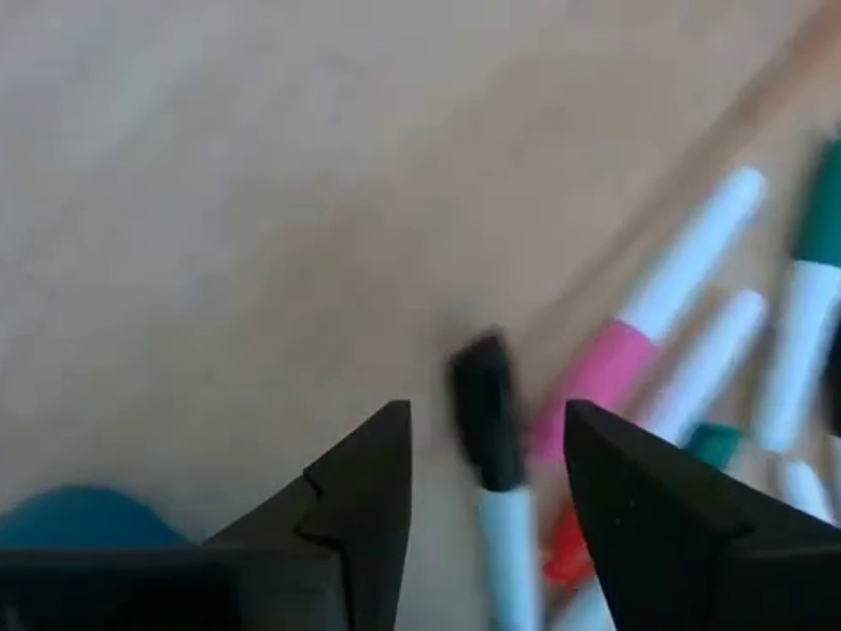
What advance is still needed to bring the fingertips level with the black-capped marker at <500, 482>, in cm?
about 1.8 centimetres
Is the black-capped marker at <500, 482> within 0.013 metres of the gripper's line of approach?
no
